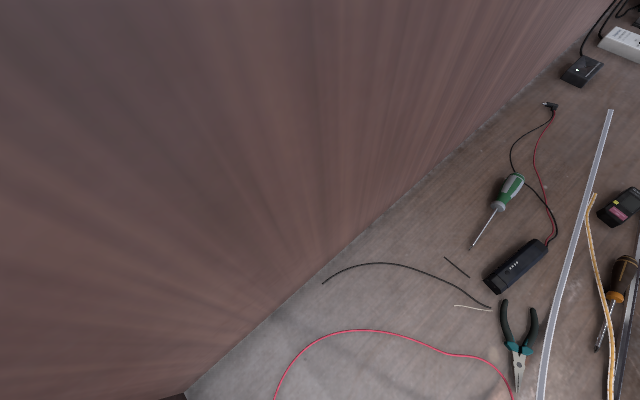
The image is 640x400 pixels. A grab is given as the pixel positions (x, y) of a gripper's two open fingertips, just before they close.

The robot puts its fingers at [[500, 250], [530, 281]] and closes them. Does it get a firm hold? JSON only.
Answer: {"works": true}

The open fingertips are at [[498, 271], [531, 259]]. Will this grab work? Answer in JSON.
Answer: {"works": false, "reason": "too_narrow"}

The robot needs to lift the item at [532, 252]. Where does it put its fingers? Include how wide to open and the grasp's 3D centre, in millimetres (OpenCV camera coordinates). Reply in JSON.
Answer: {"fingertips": [[501, 254], [527, 278]], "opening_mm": 58, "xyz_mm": [380, 130, 545]}

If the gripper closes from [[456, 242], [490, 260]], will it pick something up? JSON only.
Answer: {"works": false, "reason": "off_balance"}

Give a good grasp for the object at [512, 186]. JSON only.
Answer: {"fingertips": [[486, 194], [515, 208]]}

